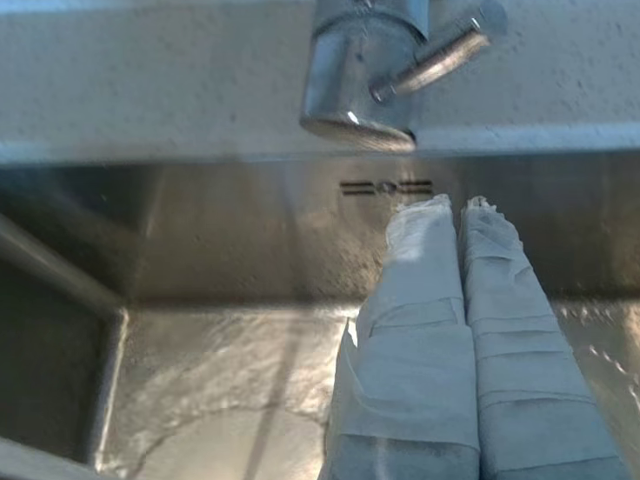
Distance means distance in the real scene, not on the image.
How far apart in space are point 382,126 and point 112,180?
161mm

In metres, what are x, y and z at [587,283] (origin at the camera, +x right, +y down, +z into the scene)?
(0.204, 0.034, 0.403)

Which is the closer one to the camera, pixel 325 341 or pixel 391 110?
pixel 391 110

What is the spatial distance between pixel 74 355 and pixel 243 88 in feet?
0.831

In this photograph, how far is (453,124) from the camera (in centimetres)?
27.5

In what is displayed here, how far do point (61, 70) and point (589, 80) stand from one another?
28.8 centimetres

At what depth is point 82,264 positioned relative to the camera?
0.425m

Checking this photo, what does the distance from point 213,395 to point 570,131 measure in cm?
32.9

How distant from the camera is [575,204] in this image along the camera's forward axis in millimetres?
308

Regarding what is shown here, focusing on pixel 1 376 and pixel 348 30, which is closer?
pixel 348 30

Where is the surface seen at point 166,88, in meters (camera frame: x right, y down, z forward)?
(-0.081, -0.082, 0.318)

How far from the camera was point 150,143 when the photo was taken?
304 millimetres

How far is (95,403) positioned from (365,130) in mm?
331

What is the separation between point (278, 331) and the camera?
46.2 centimetres

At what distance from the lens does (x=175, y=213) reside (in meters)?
0.354

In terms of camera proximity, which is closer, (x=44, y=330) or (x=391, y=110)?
(x=391, y=110)

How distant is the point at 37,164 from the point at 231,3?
140 mm

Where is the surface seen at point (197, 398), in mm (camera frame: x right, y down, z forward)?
(-93, 124, 453)

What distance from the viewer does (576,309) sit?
426mm

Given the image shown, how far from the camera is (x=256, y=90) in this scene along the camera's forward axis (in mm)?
307

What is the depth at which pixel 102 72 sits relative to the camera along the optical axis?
331 millimetres
